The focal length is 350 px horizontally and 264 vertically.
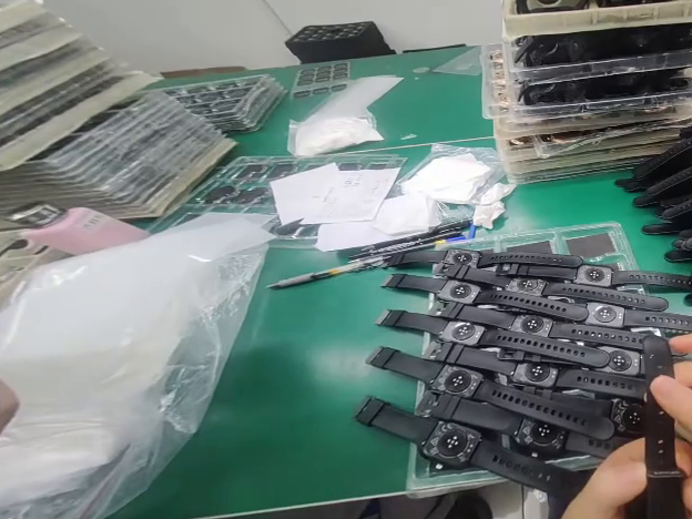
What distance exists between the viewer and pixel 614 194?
1.246ft

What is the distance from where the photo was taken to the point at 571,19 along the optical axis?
220mm

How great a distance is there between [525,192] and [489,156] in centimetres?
11.9

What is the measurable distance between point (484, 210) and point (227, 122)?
63.4cm

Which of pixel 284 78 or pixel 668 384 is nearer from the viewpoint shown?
pixel 668 384

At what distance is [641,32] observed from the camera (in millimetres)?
237

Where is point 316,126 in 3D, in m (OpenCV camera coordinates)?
(-0.056, -0.310, 0.745)

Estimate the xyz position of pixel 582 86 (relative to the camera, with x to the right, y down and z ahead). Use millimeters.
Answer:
(216, -249, 308)

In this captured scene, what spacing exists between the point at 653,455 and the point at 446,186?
456 mm

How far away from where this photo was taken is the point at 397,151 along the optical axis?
646 mm

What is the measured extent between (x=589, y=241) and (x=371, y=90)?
709 mm

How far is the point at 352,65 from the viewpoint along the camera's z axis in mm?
1034

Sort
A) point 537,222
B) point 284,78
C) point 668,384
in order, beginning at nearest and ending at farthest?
1. point 668,384
2. point 537,222
3. point 284,78

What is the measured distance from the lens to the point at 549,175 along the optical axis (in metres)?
0.449

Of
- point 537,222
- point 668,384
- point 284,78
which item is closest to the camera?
point 668,384

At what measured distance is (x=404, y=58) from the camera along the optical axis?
3.116 feet

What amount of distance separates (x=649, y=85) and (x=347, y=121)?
0.554 m

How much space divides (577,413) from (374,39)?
229.7 cm

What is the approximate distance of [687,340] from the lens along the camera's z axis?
0.160 m

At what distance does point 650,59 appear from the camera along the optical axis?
22.8 centimetres

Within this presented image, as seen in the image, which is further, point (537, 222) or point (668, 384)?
point (537, 222)

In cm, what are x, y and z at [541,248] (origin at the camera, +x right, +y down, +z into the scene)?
(20.0, -1.0, 38.8)
